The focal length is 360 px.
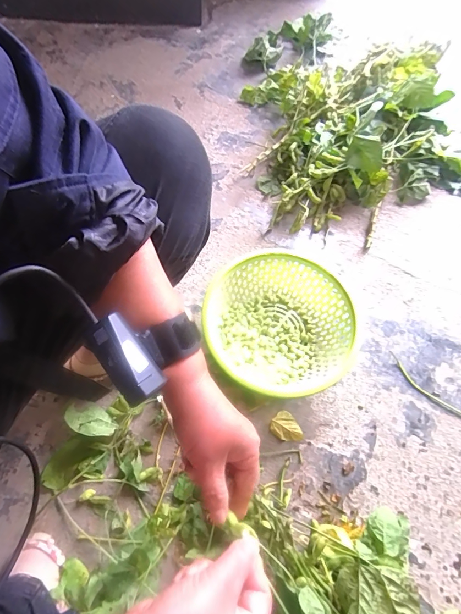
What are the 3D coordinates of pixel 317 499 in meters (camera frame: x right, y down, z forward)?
(0.145, 0.333, 0.610)

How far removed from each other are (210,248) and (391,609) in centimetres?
68.5

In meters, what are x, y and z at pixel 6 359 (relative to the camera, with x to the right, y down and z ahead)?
(-0.209, 0.049, 0.313)

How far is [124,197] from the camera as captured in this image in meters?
0.282

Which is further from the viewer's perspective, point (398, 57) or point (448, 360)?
point (398, 57)

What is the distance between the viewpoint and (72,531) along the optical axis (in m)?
0.550

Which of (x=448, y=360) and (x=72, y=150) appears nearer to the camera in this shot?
(x=72, y=150)

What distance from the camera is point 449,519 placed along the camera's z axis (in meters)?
0.619

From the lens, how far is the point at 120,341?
0.260 metres

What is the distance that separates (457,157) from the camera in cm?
92.3

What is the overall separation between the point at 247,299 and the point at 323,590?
0.506 meters

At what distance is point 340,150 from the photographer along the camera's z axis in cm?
87.3

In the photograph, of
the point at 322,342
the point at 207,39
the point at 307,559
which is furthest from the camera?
the point at 207,39

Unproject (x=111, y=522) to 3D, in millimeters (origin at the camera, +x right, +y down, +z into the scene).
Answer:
(-199, 360, 563)

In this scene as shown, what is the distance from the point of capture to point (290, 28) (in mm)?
1100

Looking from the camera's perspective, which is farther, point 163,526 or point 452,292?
point 452,292

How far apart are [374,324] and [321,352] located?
141 millimetres

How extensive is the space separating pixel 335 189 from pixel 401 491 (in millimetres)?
643

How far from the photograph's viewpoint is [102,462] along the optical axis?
0.597 meters

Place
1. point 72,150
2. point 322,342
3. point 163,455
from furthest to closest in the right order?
1. point 322,342
2. point 163,455
3. point 72,150

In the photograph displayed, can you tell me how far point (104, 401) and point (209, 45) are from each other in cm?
107.0

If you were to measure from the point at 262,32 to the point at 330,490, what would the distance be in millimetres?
1243

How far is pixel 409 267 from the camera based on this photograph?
0.835m
